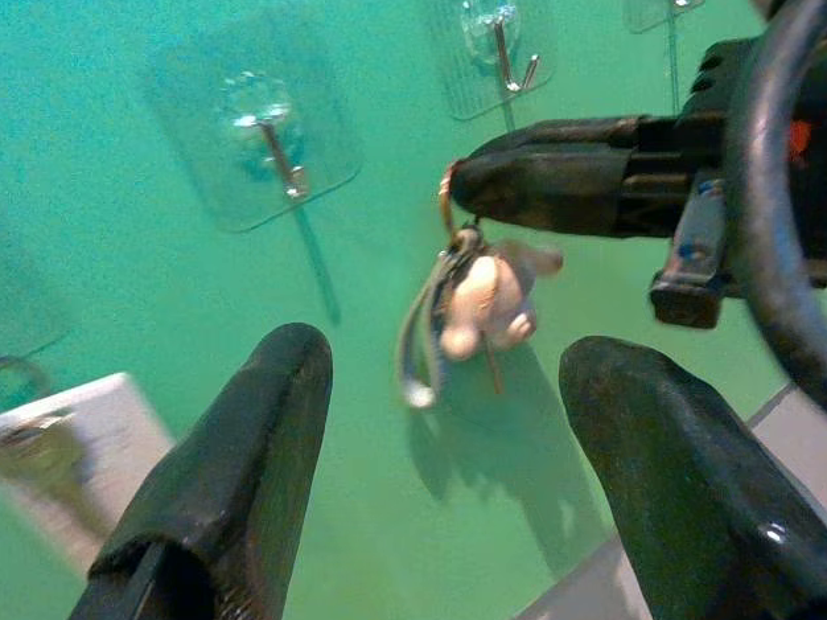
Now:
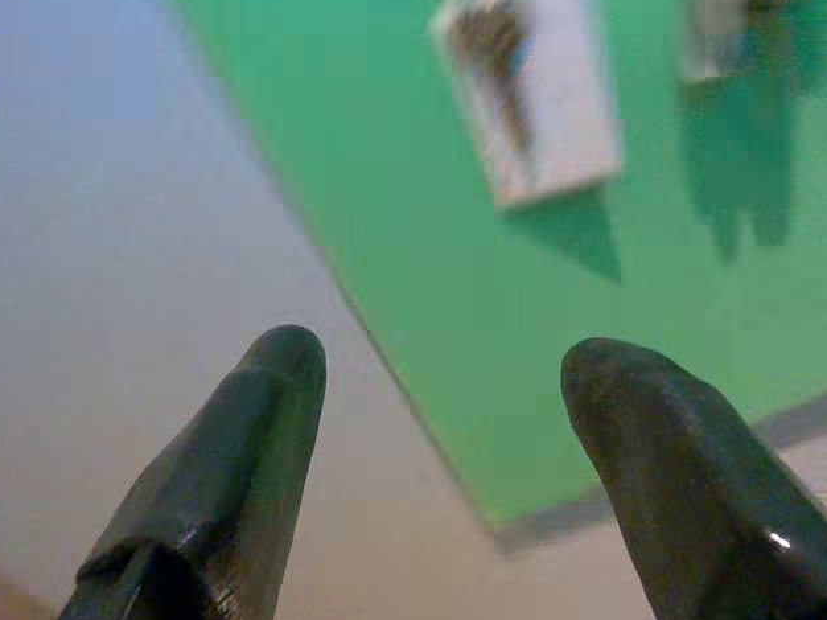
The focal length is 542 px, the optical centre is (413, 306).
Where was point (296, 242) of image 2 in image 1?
out of view
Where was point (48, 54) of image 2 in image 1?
out of view
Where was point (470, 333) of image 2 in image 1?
out of view
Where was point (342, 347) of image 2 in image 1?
out of view
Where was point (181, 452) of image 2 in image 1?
on the gripper
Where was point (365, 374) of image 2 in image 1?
out of view
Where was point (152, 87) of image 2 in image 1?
out of view
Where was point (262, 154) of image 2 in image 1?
out of view
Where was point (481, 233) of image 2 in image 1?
out of view
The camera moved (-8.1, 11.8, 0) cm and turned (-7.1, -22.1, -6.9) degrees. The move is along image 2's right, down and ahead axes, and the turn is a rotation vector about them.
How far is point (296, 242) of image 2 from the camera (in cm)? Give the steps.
Same point in image 1: out of view, so can't triangulate
Depth by eye ≈ 23.1 cm
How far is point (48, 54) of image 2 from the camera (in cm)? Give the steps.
Same point in image 1: out of view, so can't triangulate
Depth by eye ≈ 18.7 cm
